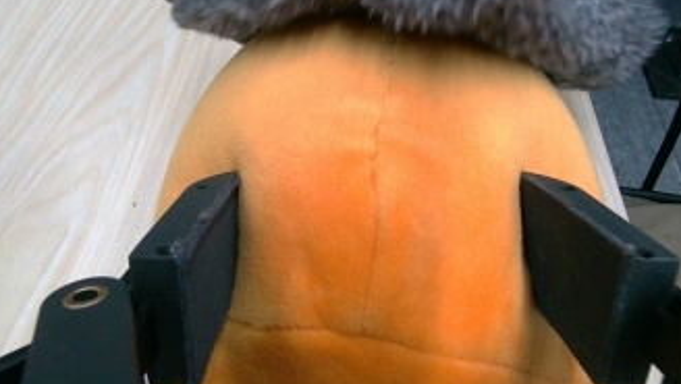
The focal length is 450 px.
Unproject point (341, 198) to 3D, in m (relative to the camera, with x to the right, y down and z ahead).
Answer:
(0.000, 0.001, 0.078)

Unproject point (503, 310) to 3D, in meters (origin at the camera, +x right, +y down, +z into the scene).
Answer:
(0.028, 0.021, 0.079)

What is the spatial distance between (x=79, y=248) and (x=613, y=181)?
22.7 cm

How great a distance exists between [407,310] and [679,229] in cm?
28.7

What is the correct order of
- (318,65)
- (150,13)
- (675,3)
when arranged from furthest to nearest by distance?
(675,3) → (150,13) → (318,65)

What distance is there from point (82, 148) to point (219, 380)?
173 millimetres

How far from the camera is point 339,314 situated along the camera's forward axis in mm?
78

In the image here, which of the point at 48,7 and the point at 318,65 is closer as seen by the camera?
the point at 318,65

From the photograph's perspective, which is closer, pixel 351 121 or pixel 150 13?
pixel 351 121

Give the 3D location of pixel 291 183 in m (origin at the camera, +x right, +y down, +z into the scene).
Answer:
(-0.009, -0.002, 0.079)

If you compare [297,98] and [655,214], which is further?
[655,214]

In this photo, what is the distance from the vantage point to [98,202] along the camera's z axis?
19.5cm

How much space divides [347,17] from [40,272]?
0.16 meters

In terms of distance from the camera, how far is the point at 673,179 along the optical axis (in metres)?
1.00

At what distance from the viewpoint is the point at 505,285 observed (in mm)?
80

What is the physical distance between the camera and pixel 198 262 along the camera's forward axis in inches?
2.63

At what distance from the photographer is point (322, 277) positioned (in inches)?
3.11

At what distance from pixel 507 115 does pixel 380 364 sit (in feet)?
0.17

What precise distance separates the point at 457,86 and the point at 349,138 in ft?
0.08

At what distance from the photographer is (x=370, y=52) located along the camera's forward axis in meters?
0.09

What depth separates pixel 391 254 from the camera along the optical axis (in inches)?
3.05

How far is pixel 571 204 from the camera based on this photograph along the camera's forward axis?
7.5 cm

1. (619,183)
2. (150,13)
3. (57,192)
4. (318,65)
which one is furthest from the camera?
(619,183)
